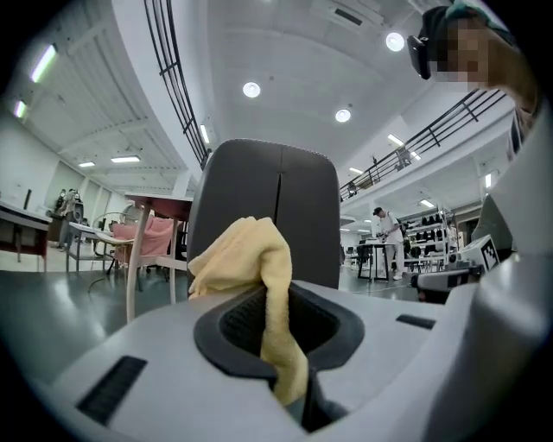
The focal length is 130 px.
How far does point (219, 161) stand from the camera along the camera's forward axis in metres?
0.27

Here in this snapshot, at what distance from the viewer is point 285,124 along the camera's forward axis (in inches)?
204.79

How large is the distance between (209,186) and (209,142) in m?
7.76

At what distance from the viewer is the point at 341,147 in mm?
5681

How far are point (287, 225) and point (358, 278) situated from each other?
327.8cm

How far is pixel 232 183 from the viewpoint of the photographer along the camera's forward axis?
27.6cm

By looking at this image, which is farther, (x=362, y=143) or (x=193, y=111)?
(x=362, y=143)

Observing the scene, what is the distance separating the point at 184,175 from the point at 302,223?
11.967ft

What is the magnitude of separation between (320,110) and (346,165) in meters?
3.49

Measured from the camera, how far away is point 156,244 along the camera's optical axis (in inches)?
44.45

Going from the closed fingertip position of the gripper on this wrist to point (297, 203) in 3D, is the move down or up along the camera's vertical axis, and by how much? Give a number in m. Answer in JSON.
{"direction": "up", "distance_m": 0.090}

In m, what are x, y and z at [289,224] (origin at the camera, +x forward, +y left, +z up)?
(0.294, -0.032, -0.011)

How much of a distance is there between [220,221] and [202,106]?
5.03 m

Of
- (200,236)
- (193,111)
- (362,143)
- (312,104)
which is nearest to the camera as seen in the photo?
(200,236)

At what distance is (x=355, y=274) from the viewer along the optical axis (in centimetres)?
320.5

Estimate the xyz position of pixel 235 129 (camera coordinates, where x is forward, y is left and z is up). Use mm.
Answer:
(5598, 1964, 4453)

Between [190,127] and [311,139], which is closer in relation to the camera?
[190,127]

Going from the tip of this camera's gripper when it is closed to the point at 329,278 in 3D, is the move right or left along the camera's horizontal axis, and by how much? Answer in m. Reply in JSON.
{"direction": "right", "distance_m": 0.132}

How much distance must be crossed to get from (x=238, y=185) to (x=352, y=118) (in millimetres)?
6315

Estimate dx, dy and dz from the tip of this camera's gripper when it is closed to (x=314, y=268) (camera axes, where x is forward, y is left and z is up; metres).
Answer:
(0.189, -0.087, -0.066)

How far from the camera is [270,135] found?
5903mm

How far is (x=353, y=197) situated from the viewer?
15.385 feet

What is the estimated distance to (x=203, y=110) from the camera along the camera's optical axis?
3180 millimetres

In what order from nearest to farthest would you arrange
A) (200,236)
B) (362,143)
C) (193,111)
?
(200,236)
(193,111)
(362,143)

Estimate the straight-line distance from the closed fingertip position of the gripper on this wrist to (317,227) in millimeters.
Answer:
219

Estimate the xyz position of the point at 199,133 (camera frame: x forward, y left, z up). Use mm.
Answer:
(3240, 2322, 2639)
